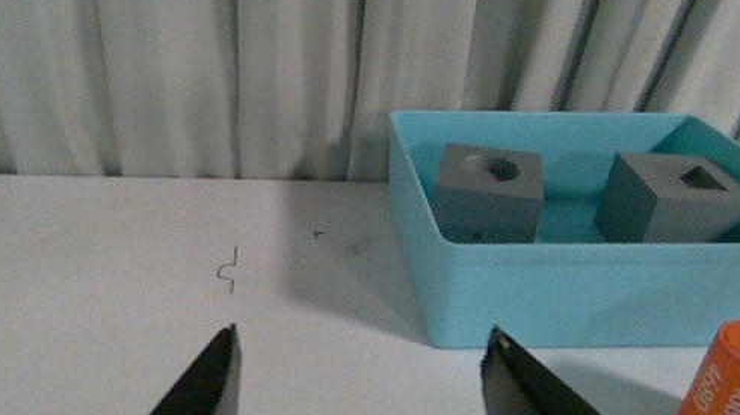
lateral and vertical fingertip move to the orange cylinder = right 25.0 cm; down 20.3 cm
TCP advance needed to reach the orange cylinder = 17.2 cm
